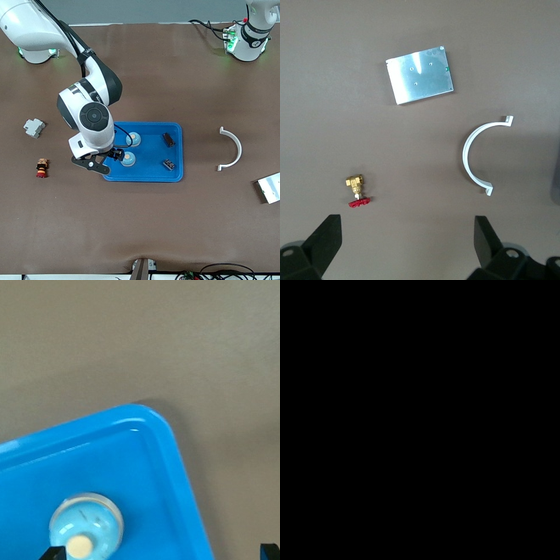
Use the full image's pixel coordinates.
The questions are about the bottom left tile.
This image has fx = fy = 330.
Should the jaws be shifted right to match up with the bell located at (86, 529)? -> Nope
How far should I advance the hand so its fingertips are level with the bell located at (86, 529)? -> Something like 4.3 inches.
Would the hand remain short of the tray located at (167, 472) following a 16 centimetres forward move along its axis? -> Nope
